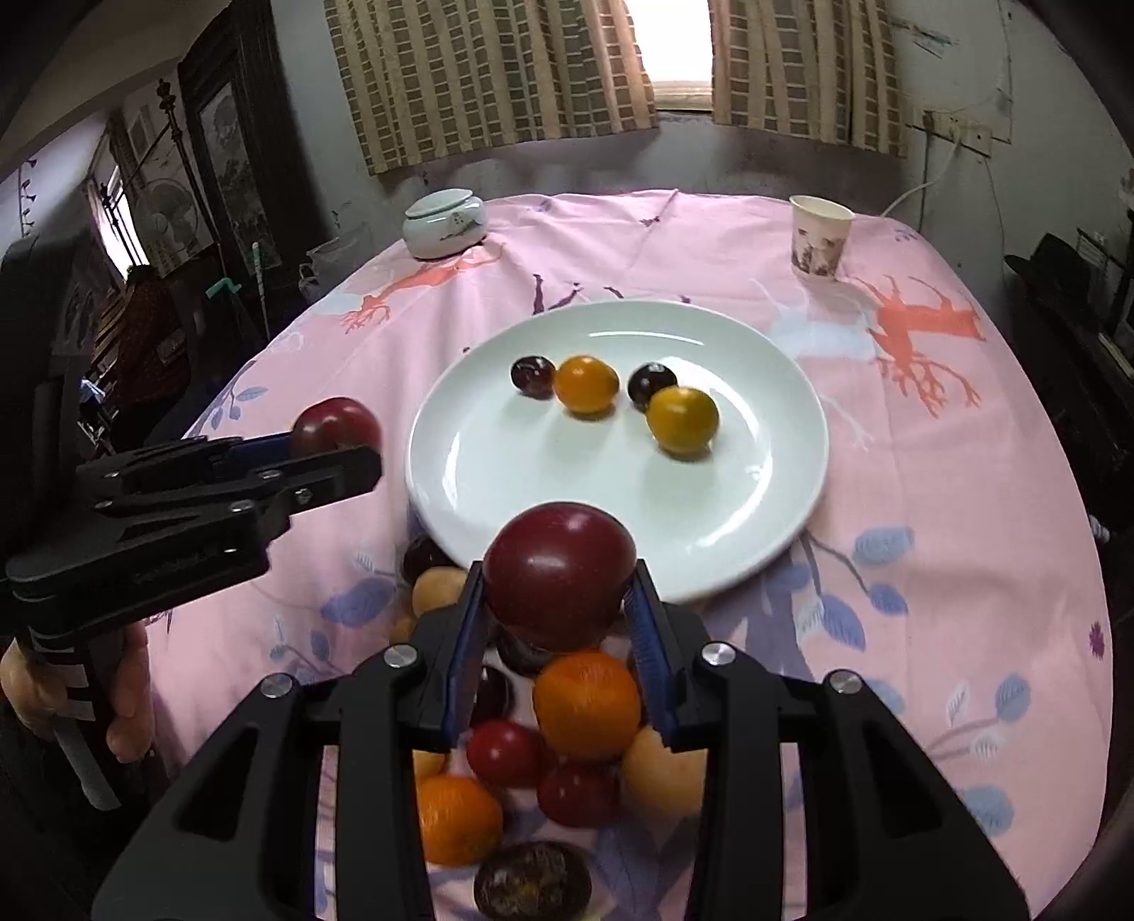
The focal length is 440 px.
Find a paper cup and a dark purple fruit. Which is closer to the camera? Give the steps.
Paper cup: at (821, 232), depth ≈ 33.5 cm
Dark purple fruit: at (651, 378), depth ≈ 27.3 cm
Depths: 27.3 < 33.5
Answer: dark purple fruit
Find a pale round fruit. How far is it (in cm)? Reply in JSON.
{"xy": [663, 781], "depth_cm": 12.7}
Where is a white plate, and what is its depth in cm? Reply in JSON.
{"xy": [490, 452], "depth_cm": 28.5}
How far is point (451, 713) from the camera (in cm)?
6.7
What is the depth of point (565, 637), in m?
0.105
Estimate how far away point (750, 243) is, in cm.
45.6
